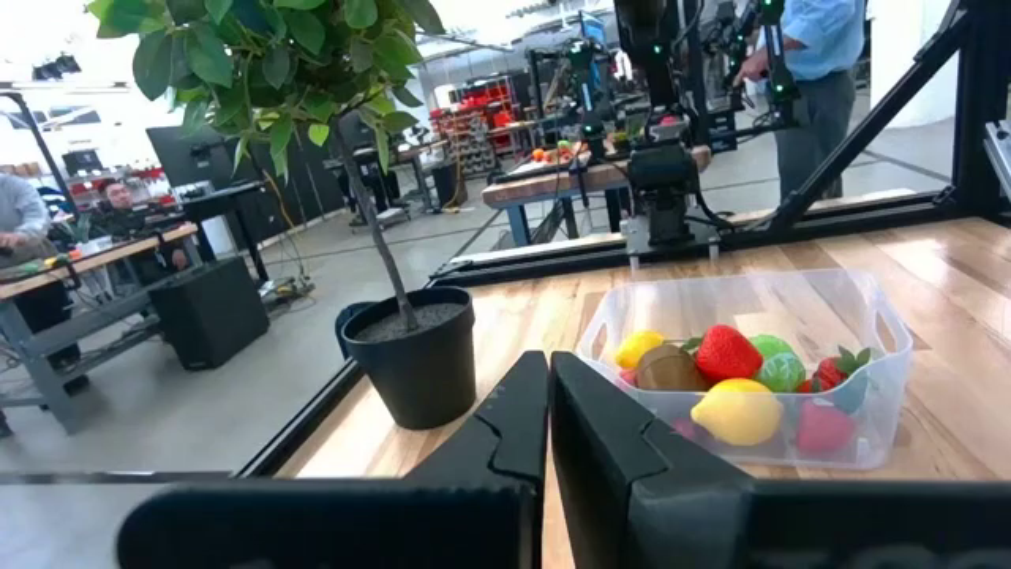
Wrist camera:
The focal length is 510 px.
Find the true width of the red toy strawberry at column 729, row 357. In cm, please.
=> 3.9cm.
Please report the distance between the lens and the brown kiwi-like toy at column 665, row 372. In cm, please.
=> 36.2cm.
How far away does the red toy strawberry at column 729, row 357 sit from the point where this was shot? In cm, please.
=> 35.1cm.
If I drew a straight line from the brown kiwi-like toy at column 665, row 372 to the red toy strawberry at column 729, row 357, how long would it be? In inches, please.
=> 1.7in.
